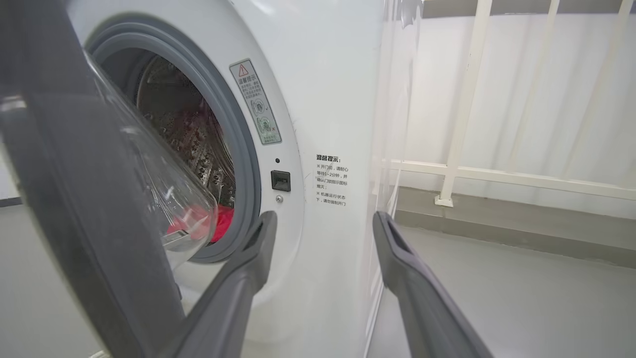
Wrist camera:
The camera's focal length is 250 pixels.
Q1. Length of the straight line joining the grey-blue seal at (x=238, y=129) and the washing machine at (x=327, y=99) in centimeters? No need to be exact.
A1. 11 cm.

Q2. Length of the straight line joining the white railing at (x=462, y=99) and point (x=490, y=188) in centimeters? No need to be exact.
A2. 44 cm.

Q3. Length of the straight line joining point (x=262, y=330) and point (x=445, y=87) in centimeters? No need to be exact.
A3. 97 cm.

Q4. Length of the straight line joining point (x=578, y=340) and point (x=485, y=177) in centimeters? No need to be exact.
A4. 55 cm.

